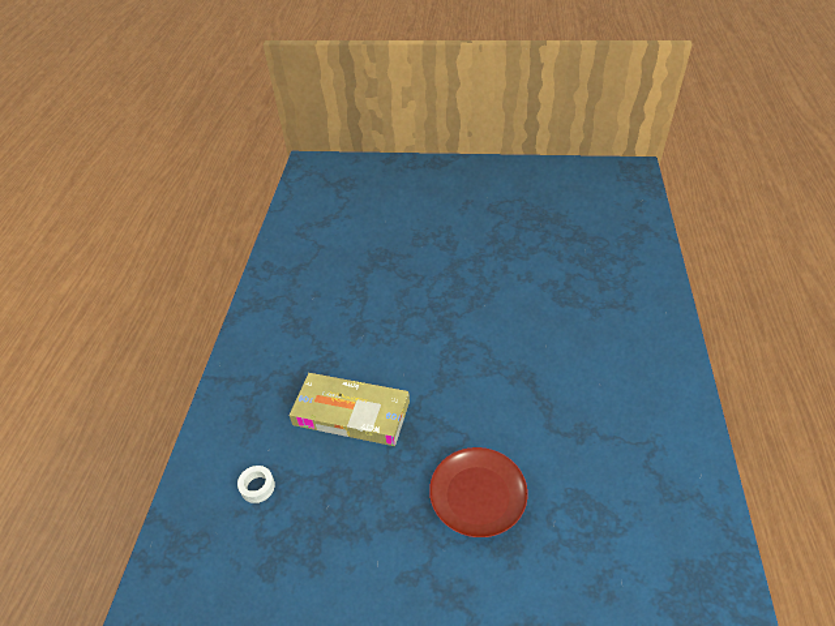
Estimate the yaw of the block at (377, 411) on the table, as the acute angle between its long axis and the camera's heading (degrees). 72°.
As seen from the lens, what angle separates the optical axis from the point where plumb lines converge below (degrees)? 43°.
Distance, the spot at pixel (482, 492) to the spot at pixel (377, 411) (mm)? 199 millimetres.
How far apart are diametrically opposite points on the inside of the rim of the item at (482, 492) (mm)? 135 millimetres.
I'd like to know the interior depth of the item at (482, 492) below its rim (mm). 15 millimetres.
